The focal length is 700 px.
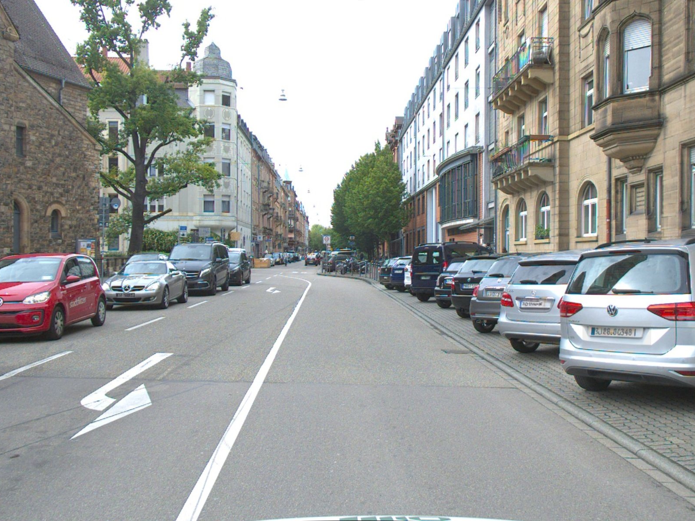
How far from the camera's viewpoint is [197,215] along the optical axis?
239ft

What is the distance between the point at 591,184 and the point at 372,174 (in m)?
43.4

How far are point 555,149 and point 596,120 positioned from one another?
5.79 meters

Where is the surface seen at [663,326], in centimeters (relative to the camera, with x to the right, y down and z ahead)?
(294, 58, 647)

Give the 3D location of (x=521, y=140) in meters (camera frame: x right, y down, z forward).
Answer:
(6.91, -4.52, 27.65)

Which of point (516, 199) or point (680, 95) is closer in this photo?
point (680, 95)

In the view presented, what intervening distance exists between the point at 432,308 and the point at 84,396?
13.4 m

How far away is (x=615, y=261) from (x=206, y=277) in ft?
61.8

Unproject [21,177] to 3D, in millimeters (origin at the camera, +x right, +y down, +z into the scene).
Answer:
(-15618, -3782, 33793)

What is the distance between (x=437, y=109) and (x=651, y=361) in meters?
55.0

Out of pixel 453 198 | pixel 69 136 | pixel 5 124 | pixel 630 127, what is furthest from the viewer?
pixel 453 198

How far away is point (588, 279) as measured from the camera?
25.1ft

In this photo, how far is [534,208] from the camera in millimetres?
29938

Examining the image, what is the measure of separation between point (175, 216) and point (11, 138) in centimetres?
4136

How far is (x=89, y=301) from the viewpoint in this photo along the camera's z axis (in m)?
13.8

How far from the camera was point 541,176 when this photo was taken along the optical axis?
27.4 metres

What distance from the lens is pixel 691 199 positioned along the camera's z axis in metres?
18.1

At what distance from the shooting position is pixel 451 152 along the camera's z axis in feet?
173

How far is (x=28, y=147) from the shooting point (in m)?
34.2

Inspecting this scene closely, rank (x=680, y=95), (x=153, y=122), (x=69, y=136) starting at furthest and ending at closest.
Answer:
(x=153, y=122) > (x=69, y=136) > (x=680, y=95)

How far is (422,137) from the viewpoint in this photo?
2737 inches

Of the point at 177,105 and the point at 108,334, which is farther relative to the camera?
the point at 177,105

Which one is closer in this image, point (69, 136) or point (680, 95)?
point (680, 95)
